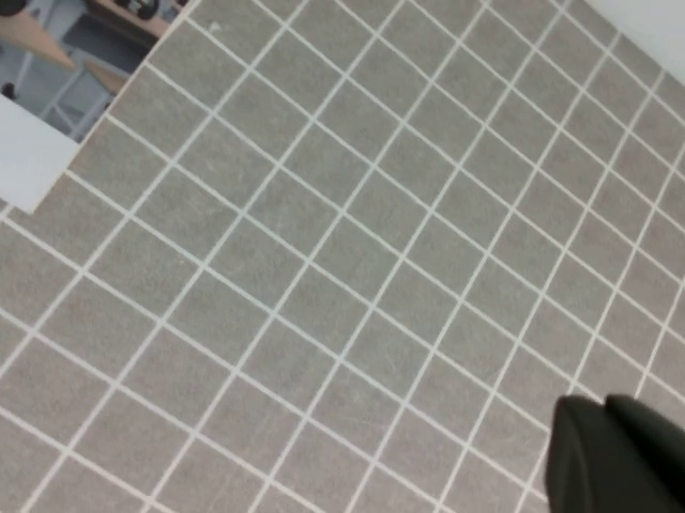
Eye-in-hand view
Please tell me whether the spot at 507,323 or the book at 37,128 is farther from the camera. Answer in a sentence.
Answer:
Of the pair the spot at 507,323 and the book at 37,128, the one farther out is the spot at 507,323.
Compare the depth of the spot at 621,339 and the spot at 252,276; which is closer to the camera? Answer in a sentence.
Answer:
Of the spot at 621,339 and the spot at 252,276, nearest the camera position is the spot at 252,276.
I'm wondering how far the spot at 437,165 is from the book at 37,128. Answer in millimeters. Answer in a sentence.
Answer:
As the crow flies, the book at 37,128 to the spot at 437,165 is 245 mm.
